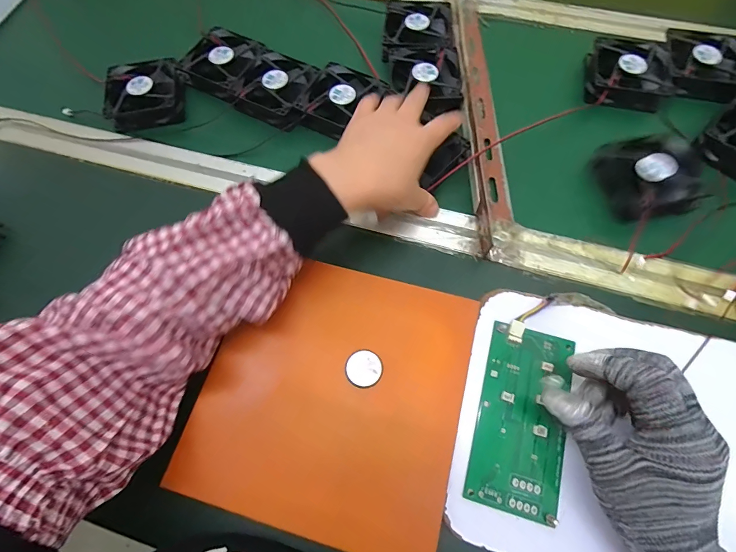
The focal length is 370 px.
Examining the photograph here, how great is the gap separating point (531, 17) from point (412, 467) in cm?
54.6

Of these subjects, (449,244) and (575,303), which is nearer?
(575,303)

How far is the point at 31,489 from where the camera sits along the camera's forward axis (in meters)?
0.177

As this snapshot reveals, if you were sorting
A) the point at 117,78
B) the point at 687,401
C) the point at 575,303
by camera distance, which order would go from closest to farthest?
1. the point at 687,401
2. the point at 575,303
3. the point at 117,78

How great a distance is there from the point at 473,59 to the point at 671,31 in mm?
229

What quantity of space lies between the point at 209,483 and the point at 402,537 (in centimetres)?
14.5

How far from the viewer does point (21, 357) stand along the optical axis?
7.93 inches

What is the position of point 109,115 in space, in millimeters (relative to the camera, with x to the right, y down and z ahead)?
(-288, -179, 409)

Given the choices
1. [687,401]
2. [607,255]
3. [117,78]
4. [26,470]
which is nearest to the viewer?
[26,470]

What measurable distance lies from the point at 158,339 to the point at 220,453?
0.106m

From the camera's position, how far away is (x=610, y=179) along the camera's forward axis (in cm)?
37.1

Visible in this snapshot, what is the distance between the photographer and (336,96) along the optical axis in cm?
40.2

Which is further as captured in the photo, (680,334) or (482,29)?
(482,29)

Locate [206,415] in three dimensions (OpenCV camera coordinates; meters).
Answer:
(-0.127, 0.110, 0.287)

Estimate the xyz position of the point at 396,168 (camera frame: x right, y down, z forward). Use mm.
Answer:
(23, -88, 299)

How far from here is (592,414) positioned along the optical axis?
0.771ft

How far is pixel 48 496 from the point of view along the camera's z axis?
0.183m

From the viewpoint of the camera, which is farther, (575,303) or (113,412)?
(575,303)

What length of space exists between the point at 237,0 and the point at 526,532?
2.253 ft

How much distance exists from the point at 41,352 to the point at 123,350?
0.040 metres

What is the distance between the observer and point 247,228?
0.829ft

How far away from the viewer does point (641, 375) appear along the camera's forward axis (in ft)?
0.723

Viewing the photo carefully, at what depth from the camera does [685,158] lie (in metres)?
0.355
